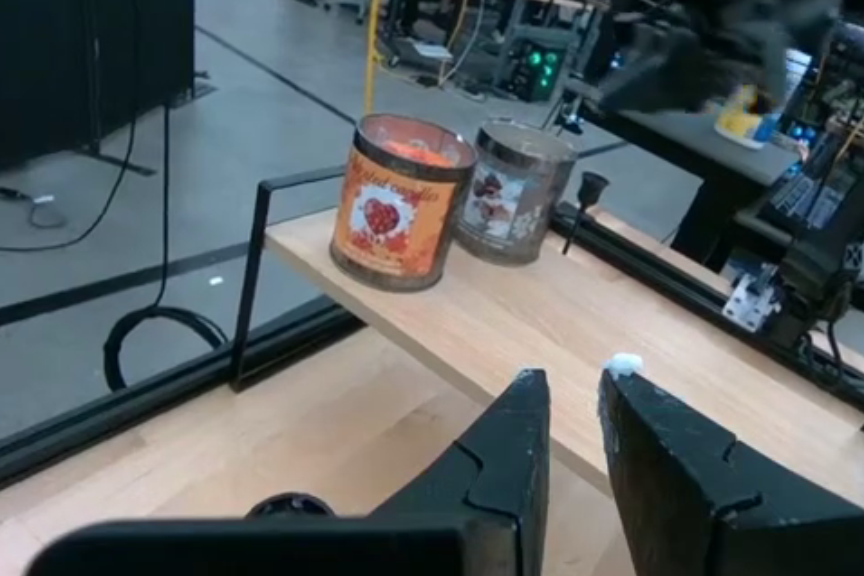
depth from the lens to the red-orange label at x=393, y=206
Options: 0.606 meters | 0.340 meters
0.340 meters
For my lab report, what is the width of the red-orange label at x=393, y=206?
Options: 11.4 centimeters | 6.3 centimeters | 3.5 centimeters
6.3 centimeters
